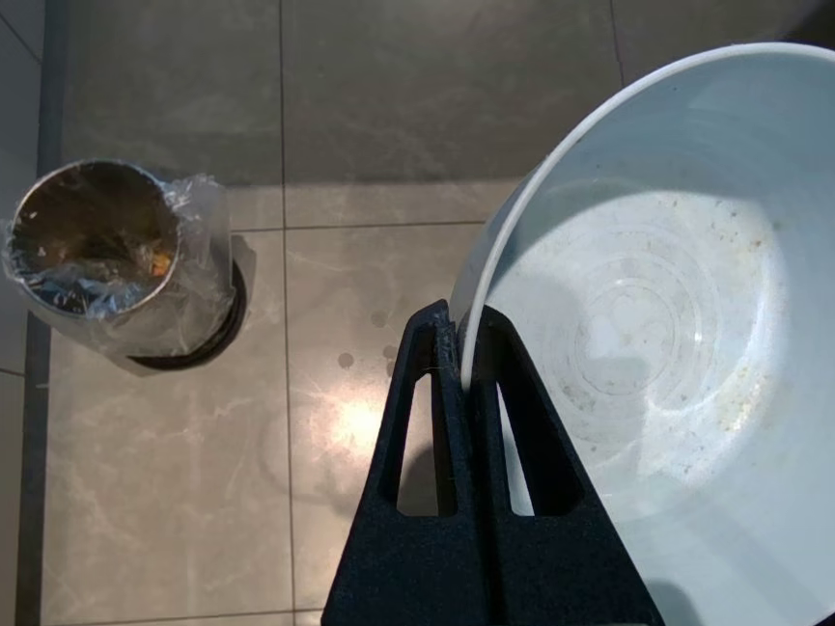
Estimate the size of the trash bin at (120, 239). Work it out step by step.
True span ≈ 23.8 cm
Edges: (118, 356), (123, 162)
Span in the image = √((123 - 118)² + (356 - 162)²) = 194 px
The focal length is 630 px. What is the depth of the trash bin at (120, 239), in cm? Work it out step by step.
Distance from the camera = focal length × true span / span in the image = 630 × 23.8 / 194 = 77.3 cm
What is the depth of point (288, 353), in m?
0.989
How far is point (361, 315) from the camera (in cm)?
100.6
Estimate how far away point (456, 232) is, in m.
1.036
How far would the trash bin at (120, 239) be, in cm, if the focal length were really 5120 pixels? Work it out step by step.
Distance from the camera = focal length × true span / span in the image = 5120 × 23.8 / 194 = 628.1 cm
